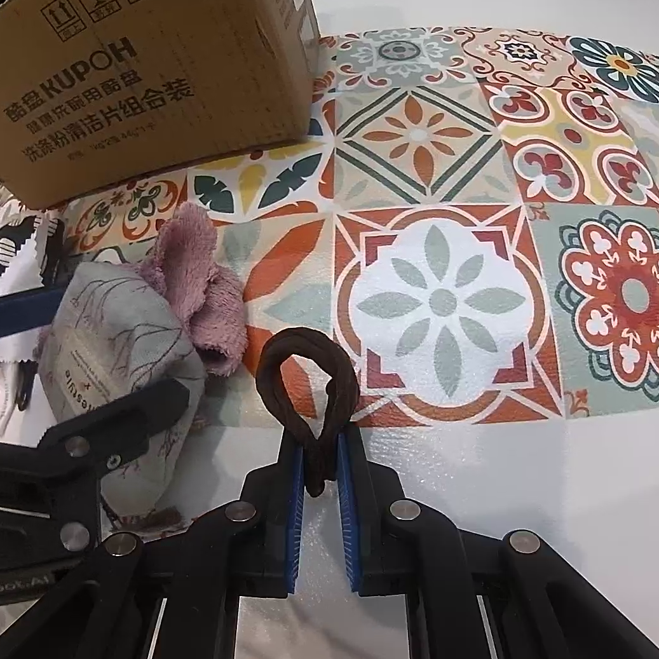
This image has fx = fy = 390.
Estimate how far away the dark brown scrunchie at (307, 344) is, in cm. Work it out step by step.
Real span ≈ 2.5 cm
Edges: (280, 422), (357, 384)
Span in pixels = √((357 − 280)² + (422 − 384)²) = 86 px
Depth = focal length × real span ÷ span in pixels = 390 × 2.5 ÷ 86 = 11.3 cm
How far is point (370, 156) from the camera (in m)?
0.18
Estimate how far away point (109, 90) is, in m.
0.15
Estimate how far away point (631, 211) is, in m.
0.14
